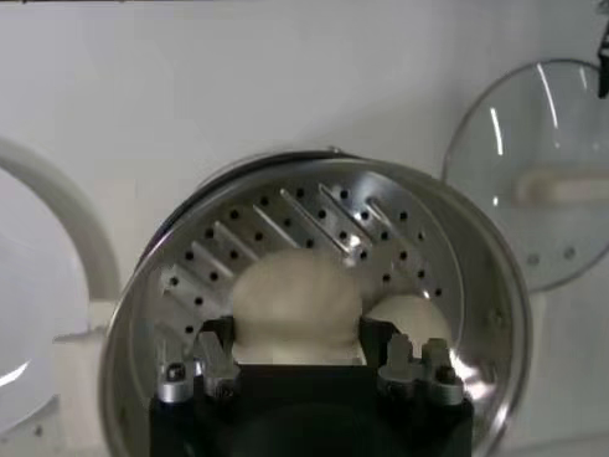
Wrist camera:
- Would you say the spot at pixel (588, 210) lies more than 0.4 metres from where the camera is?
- yes
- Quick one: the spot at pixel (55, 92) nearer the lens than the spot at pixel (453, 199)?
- no
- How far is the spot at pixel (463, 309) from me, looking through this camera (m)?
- 0.358 metres
